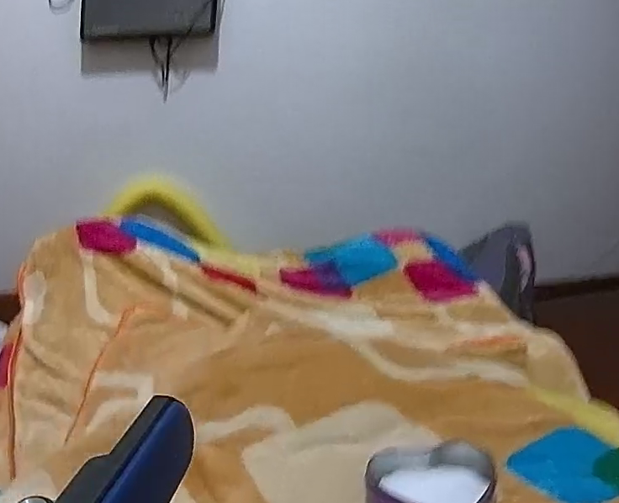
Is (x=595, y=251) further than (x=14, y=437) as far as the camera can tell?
Yes

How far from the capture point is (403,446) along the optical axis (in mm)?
431

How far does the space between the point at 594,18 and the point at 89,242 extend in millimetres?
1791

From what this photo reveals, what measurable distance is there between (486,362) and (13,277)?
4.941ft

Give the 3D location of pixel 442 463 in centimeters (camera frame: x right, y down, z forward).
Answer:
(10.2, 17.1, 38.2)

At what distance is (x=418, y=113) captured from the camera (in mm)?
1582

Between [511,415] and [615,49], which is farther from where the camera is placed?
[615,49]

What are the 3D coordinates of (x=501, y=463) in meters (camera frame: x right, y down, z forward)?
(0.159, 0.185, 0.397)

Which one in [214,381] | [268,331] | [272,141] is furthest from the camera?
[272,141]

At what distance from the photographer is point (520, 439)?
0.422 m

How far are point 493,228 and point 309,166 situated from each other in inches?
28.03

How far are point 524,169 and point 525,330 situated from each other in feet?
3.835

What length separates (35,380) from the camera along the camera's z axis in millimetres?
594

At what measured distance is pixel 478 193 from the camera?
1725 millimetres

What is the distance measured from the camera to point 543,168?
1739 millimetres

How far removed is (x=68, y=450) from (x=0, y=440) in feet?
0.584

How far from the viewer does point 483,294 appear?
847 mm

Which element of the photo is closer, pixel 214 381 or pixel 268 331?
pixel 214 381

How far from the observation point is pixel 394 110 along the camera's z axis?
1.568 meters

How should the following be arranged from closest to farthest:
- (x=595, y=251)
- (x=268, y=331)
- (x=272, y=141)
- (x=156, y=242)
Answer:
1. (x=268, y=331)
2. (x=156, y=242)
3. (x=272, y=141)
4. (x=595, y=251)

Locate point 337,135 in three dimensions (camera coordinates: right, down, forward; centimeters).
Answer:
(8.1, -35.5, 156.7)

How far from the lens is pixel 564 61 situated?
1.597m

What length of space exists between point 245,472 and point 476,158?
1.508 metres
